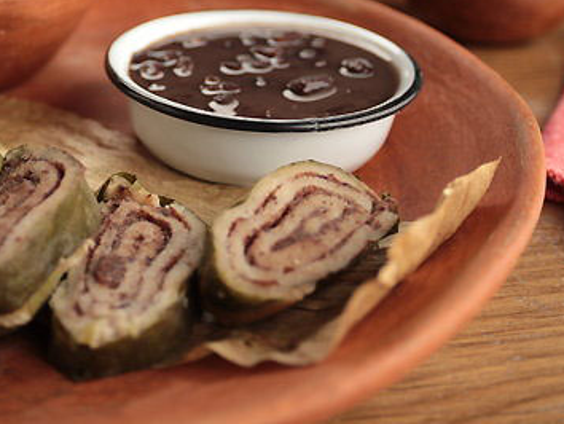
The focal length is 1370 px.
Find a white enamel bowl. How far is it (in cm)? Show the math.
Location: (254, 134)
Opposite edges: (113, 83), (400, 109)
Size in pixels = sqrt((400 - 113)**2 + (109 - 83)**2) = 288 px
Real size ~ 10.3 cm
Depth = focal length * real size / size in pixels = 1370 * 10.3 / 288 = 49.0 cm
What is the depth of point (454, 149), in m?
0.51
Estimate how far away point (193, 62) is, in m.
0.53
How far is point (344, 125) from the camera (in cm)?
47.6
